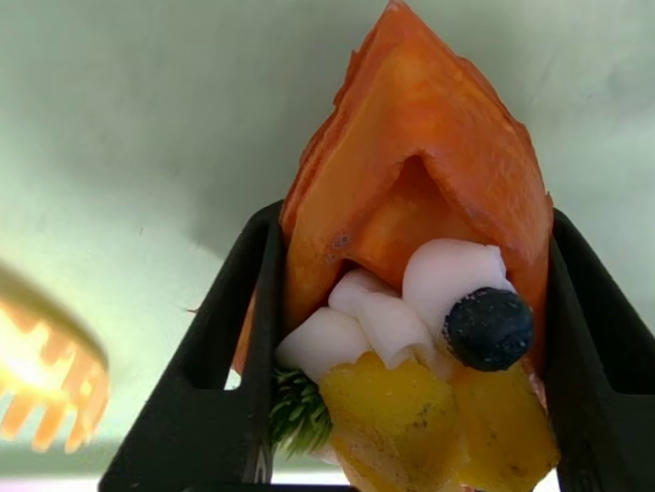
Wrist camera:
Along the viewing direction, how far away is pixel [253, 14], in cm? Format: JSON
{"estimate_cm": 10.9}
Along the viewing direction, how far away is pixel [285, 429], in cm? Format: JSON
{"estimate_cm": 9.4}
Along the viewing direction, how far away is pixel [209, 226], in cm? Format: JSON
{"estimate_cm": 14.2}
Along the viewing direction, how far away is pixel [293, 332], in cm? Format: JSON
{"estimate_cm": 10.0}
Along the viewing direction, how far away is pixel [642, 136], in cm? Format: JSON
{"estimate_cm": 11.0}
